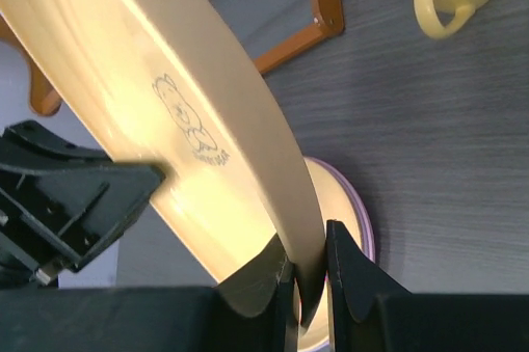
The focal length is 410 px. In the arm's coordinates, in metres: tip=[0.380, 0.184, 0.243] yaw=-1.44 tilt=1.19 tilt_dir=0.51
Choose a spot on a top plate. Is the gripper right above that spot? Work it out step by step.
Top plate: pixel (115, 25)
Spot straight below the gripper: (512, 238)
Offset right in the image ≈ -0.055 m
Offset up in the image ≈ 0.078 m
Image right, in the arm's axes = (cos(yaw), sin(yaw)) = (cos(-1.44), sin(-1.44)) = (0.130, -0.991)
Image up, in the arm's axes = (-sin(yaw), cos(yaw)) = (0.991, 0.130)
Move = offset right × image right + offset up × image up = -0.055 × (0.130, -0.991) + 0.078 × (0.991, 0.130) = (0.070, 0.065) m
New position = tip + move = (0.380, 0.184) + (0.070, 0.065) = (0.450, 0.249) m
Length of the move = √(0.070² + 0.065²) = 0.096 m
Lined up (within 0.02 m)? 0.096 ≥ 0.02, so no
